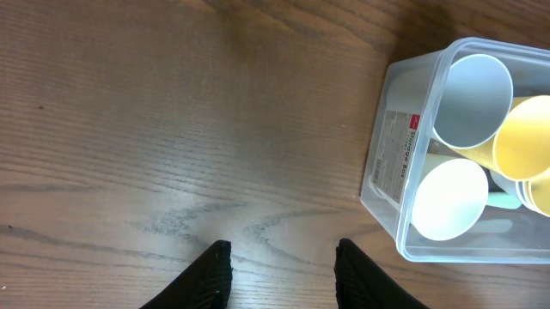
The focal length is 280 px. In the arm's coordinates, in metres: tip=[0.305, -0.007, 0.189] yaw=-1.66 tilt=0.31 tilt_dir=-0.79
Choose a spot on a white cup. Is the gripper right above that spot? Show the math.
White cup: at (478, 87)
Spot straight below the gripper: (237, 145)
Offset right in the image ≈ 0.206 m
Offset up in the image ≈ 0.061 m
Image right, in the arm's axes = (cos(yaw), sin(yaw)) = (cos(-1.66), sin(-1.66)) = (-0.089, -0.996)
Image up, in the arm's axes = (-sin(yaw), cos(yaw)) = (0.996, -0.089)
Move = offset right · image right + offset up · image up = 0.206 · (-0.089, -0.996) + 0.061 · (0.996, -0.089) = (0.042, -0.211) m
Target = tip + move = (0.305, -0.007) + (0.042, -0.211) = (0.347, -0.218) m
Length of the move = √(0.042² + (-0.211)²) = 0.215 m
Lined up (within 0.02 m)? 0.215 ≥ 0.02, so no
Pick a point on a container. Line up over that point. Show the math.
Container: at (484, 247)
Spot straight below the gripper: (237, 145)
Offset right in the image ≈ 0.227 m
Offset up in the image ≈ -0.089 m
Image right, in the arm's axes = (cos(yaw), sin(yaw)) = (cos(-1.66), sin(-1.66)) = (-0.089, -0.996)
Image up, in the arm's axes = (-sin(yaw), cos(yaw)) = (0.996, -0.089)
Move = offset right · image right + offset up · image up = 0.227 · (-0.089, -0.996) + (-0.089) · (0.996, -0.089) = (-0.109, -0.218) m
Target = tip + move = (0.305, -0.007) + (-0.109, -0.218) = (0.196, -0.225) m
Length of the move = √((-0.109)² + (-0.218)²) = 0.244 m
Lined up already (within 0.02 m)? 0.244 ≥ 0.02, so no
